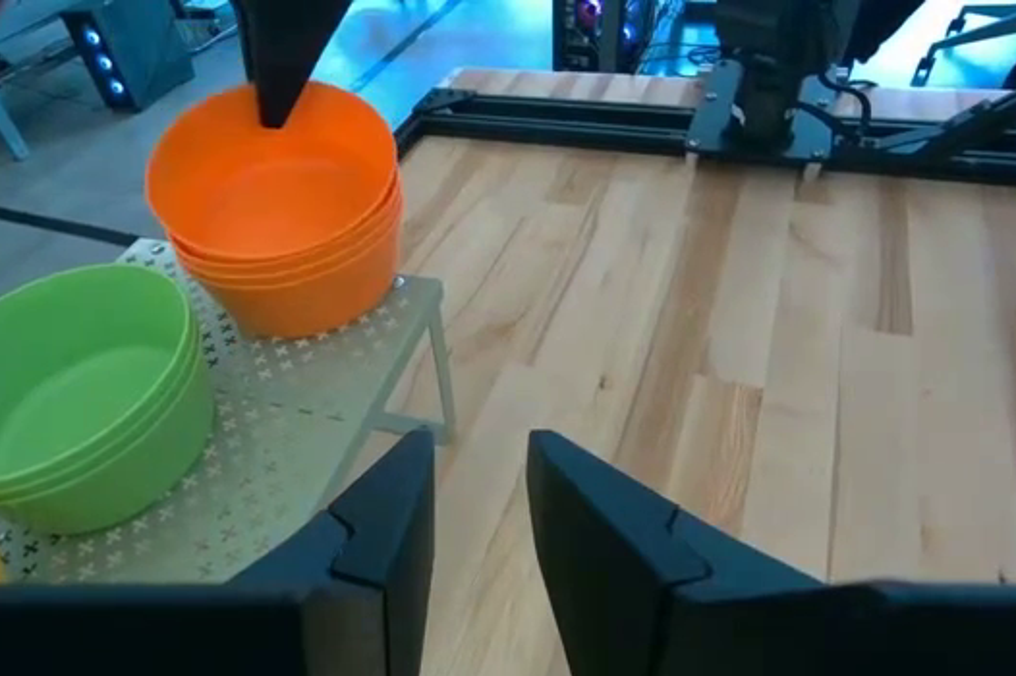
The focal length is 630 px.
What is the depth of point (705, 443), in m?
0.40
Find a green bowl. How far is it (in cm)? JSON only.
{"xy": [51, 367], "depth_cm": 30.0}
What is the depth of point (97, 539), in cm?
25.6
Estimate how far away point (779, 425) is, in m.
0.40
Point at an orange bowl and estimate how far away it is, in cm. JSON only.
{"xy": [261, 190], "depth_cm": 33.9}
